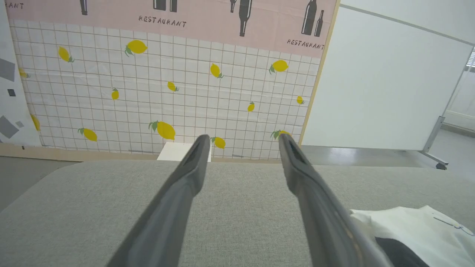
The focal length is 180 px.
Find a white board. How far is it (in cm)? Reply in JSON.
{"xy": [393, 67], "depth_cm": 106.3}
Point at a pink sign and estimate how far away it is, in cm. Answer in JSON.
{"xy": [274, 25], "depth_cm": 74.2}
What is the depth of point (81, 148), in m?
0.85
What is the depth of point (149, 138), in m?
0.87
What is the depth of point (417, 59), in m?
1.06
